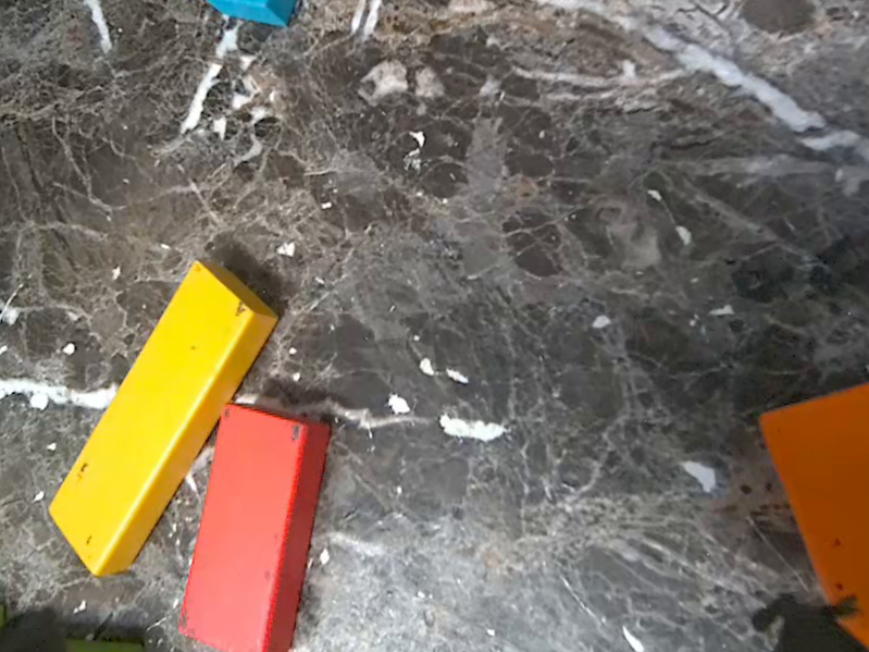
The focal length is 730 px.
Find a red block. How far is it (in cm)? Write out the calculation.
Location: (251, 534)
Edge pixels: (201, 526), (309, 548)
Apparent size = sqrt((309 - 201)**2 + (548 - 526)**2) = 110 px
Physical size ~ 3.2 cm
Depth = focal length * physical size / apparent size = 730 * 3.2 / 110 = 21.2 cm
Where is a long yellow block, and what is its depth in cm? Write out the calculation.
Location: (214, 327)
Edge pixels: (78, 554), (240, 283)
Apparent size = sqrt((240 - 78)**2 + (554 - 283)**2) = 316 px
Physical size ~ 9.3 cm
Depth = focal length * physical size / apparent size = 730 * 9.3 / 316 = 21.5 cm
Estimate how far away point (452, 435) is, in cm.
20.2
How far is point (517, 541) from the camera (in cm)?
18.9
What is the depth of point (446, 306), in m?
0.21
